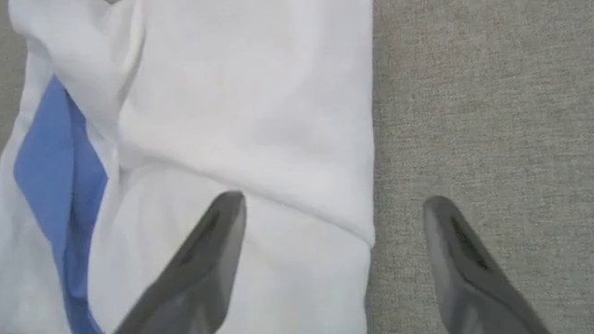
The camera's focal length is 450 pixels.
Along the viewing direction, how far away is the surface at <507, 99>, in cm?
The surface at <507, 99> sits 16.9 cm from the camera.
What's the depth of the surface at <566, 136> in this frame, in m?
Relative to the camera, the surface at <566, 136> sits at a depth of 0.157 m.
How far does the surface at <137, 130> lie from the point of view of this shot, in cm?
The surface at <137, 130> lies at roughly 15.9 cm from the camera.
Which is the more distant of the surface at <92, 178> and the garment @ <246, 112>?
Between the surface at <92, 178> and the garment @ <246, 112>, the object deeper in the scene is the surface at <92, 178>.
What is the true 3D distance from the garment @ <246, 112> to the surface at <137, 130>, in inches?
From the garment @ <246, 112> to the surface at <137, 130> it is 1.6 in.
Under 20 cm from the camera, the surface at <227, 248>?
yes
